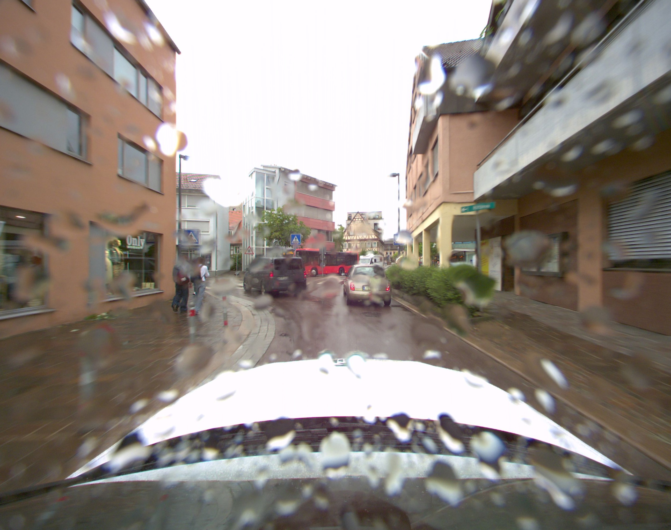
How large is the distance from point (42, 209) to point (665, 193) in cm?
1277

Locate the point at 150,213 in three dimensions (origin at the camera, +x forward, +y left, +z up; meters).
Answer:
(9.17, 6.92, 1.80)

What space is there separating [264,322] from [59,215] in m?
5.55

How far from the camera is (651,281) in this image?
4.69 metres

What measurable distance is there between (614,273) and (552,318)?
1.51 m

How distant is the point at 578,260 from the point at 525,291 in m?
2.65

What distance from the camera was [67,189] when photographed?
20.6 ft

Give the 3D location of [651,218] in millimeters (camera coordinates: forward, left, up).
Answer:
(4797, -5942, 855)

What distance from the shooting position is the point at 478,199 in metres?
9.32

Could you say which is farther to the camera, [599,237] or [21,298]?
[21,298]

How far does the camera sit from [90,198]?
6884 mm

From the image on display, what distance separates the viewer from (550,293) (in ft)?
24.4

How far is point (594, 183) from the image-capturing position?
233 inches

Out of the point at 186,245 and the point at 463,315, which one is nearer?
the point at 463,315

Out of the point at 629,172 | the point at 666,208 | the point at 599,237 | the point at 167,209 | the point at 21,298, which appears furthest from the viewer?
the point at 167,209

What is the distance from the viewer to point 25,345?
17.6 ft

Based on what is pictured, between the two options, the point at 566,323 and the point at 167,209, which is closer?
the point at 566,323

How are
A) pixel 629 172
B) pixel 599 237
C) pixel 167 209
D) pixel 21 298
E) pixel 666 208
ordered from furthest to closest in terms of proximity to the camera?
1. pixel 167 209
2. pixel 21 298
3. pixel 599 237
4. pixel 629 172
5. pixel 666 208

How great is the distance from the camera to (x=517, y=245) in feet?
30.2

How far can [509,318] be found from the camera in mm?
5866

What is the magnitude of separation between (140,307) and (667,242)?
13595mm

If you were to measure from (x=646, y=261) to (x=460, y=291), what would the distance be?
3395 mm

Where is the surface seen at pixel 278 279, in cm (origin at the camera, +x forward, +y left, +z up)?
(1111, 273, -70)
